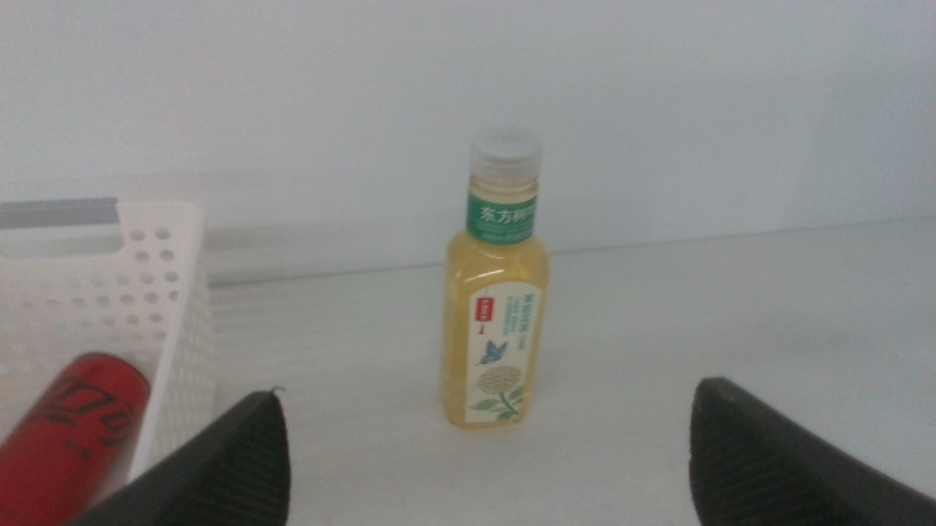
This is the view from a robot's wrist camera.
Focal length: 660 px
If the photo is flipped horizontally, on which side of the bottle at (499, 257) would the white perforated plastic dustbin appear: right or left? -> right
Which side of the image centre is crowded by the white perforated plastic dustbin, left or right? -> left
